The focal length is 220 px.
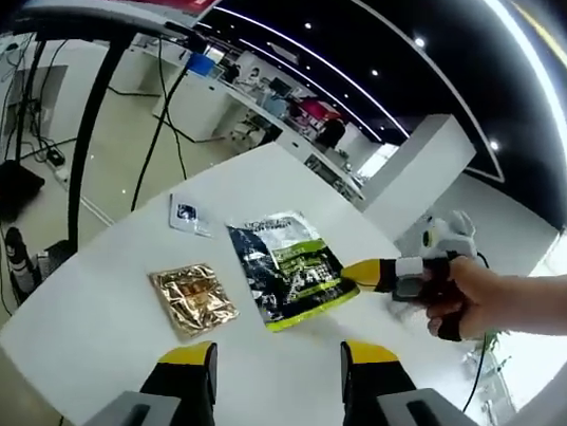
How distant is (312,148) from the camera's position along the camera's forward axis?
103.82 inches

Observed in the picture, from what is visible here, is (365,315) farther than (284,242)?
Yes

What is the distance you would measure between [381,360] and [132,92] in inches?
146.66

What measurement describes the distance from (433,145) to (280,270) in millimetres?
2993

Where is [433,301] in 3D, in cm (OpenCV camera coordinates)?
(18.7, 10.2, 21.4)

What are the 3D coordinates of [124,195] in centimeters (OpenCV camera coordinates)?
(-100.0, -14.8, 115.1)

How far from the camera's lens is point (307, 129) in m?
4.267

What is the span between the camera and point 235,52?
4979 millimetres

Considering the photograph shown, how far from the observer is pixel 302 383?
0.159 metres

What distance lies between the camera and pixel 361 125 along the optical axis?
224.00 inches

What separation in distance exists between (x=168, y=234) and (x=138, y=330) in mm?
108

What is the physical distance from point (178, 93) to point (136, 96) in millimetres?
1081

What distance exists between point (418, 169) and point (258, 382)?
3.003m

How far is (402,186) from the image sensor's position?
2.579 meters

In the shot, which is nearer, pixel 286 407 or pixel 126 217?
pixel 286 407

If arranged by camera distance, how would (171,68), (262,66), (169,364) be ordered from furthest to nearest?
(262,66) > (171,68) > (169,364)

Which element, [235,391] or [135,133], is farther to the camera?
[135,133]

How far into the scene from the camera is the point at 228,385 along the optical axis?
0.121 m

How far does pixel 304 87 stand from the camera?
5467mm

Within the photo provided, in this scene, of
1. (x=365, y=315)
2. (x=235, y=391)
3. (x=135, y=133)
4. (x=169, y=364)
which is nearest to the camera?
(x=169, y=364)

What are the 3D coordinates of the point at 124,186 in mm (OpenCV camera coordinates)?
(-1047, -212, 1203)

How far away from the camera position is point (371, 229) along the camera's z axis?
1027mm

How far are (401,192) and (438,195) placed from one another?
1.964 feet
